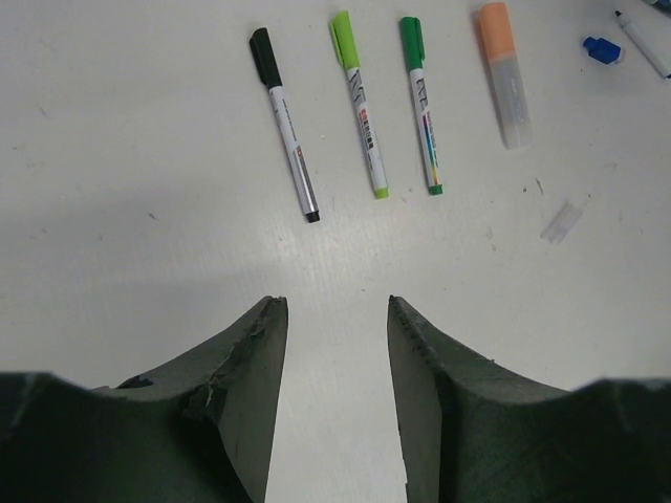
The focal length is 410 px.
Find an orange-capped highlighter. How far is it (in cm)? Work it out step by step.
Position in the image: (495, 23)
Edge pixels: (491, 78), (519, 72)
Size in the image = √((519 − 491)² + (78 − 72)²) = 29 px
Actual size ≈ 2.3 cm
Distance = focal length × actual size ÷ size in the image = 410 × 2.3 ÷ 29 = 32.5 cm
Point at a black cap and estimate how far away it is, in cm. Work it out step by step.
Position in the image: (259, 42)
Edge pixels: (256, 30), (272, 87)
Size in the image = √((272 − 256)² + (87 − 30)²) = 59 px
Actual size ≈ 4.1 cm
Distance = focal length × actual size ÷ size in the image = 410 × 4.1 ÷ 59 = 28.5 cm
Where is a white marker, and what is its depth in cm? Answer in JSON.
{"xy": [630, 28], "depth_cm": 38.4}
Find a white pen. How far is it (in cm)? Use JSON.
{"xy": [341, 28], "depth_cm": 30.4}
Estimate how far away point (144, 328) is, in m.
0.280
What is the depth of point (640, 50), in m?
0.393
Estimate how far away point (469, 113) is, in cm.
34.4
